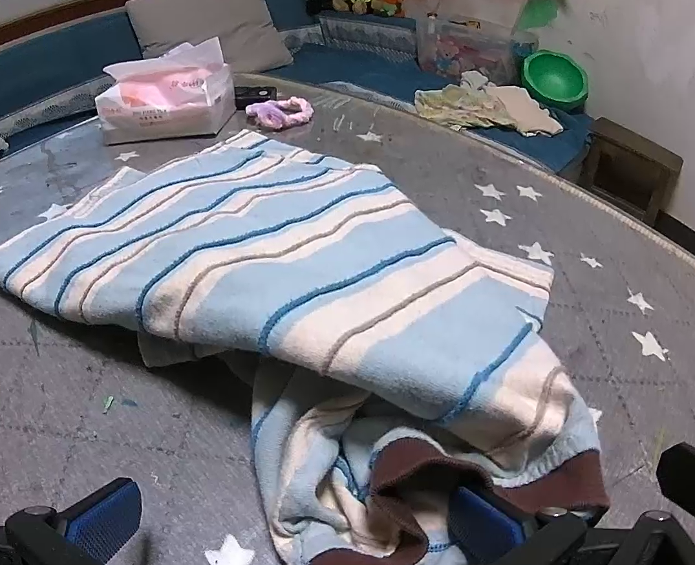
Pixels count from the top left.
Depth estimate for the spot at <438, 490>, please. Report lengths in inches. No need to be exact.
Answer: 5 in.
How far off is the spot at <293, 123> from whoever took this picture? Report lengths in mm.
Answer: 454 mm.
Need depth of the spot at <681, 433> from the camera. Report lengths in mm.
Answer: 196 mm.
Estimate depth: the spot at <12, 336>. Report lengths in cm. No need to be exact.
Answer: 23 cm.
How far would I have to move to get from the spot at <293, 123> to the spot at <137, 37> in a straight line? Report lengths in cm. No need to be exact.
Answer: 160 cm.
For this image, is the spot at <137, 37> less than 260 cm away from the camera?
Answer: Yes.
